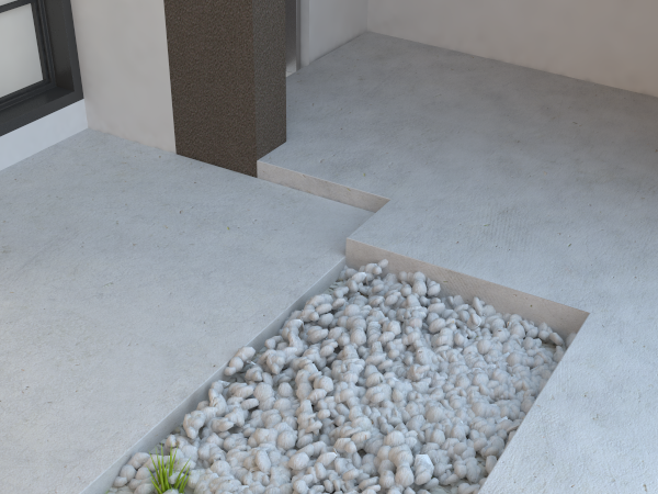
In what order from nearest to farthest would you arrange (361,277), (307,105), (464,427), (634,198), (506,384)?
1. (464,427)
2. (506,384)
3. (361,277)
4. (634,198)
5. (307,105)

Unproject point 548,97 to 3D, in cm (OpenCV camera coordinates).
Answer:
(83, -56, 365)

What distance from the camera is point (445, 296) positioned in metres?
2.61

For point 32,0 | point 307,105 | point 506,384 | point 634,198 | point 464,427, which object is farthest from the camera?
point 307,105

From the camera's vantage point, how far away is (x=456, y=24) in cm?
401

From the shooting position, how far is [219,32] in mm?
2962

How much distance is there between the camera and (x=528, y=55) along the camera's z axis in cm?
390

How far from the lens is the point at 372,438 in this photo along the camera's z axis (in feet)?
6.84

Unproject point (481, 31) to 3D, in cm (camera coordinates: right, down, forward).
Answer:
(62, -86, 396)

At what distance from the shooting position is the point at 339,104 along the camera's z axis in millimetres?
3514

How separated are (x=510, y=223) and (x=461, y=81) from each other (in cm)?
111

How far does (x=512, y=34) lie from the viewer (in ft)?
12.8

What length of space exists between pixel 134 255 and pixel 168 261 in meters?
0.10

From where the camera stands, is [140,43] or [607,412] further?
[140,43]

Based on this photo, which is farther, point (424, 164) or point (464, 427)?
point (424, 164)

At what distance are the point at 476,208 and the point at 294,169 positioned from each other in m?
0.58

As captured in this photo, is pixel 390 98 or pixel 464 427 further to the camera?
pixel 390 98

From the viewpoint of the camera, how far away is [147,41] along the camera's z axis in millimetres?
3118

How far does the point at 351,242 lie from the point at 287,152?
1.90ft

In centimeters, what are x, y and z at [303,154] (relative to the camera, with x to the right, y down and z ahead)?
(-8, -29, 315)

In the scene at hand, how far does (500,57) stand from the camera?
3966mm

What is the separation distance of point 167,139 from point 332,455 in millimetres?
1559

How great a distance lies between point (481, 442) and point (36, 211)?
1.53 meters
